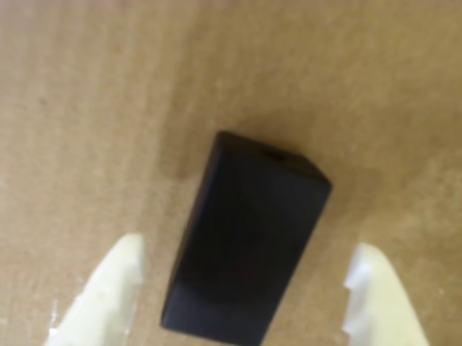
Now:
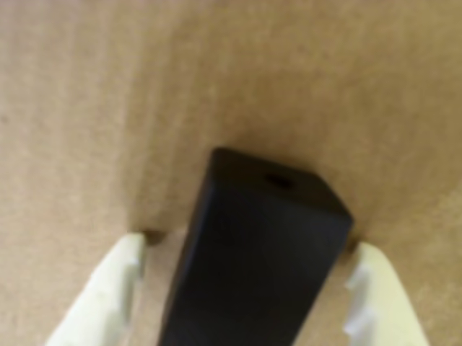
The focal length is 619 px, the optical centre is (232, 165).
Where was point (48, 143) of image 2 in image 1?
[79, 124]
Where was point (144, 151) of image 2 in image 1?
[159, 135]
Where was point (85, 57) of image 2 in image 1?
[116, 50]
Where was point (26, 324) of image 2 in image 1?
[42, 304]
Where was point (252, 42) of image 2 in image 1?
[251, 42]
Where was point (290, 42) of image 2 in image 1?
[282, 43]
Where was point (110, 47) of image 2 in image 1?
[136, 42]
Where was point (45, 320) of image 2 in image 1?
[60, 300]
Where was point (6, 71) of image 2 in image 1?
[50, 60]
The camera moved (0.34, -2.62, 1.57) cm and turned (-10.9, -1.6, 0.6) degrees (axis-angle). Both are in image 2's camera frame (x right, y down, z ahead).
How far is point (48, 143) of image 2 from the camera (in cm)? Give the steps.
Match in image 1: (79, 124)
Lens distortion: small
Without the rotation = (79, 124) rotated by (10.9, 1.6, -0.6) degrees = (92, 5)
Disparity in y = 5 - 143 = -138 px
Pixels from centre = 5 - 165 = -160 px
Depth = (focal length * move down - pixels from centre * move ahead) / disparity = (619 * (-2.62) - (-160) * 1.57) / (-138) = (-1621.78 - (-251.2)) / (-138) = -1370.58 / (-138) = 9.9 cm
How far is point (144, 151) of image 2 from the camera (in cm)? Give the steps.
Match in image 1: (159, 135)
Lens distortion: small
Without the rotation = (159, 135) rotated by (10.9, 1.6, -0.6) degrees = (174, 15)
Disparity in y = 15 - 151 = -136 px
Pixels from centre = 15 - 165 = -150 px
Depth = (focal length * move down - pixels from centre * move ahead) / disparity = (619 * (-2.62) - (-150) * 1.57) / (-136) = (-1621.78 - (-235.5)) / (-136) = -1386.28 / (-136) = 10.2 cm
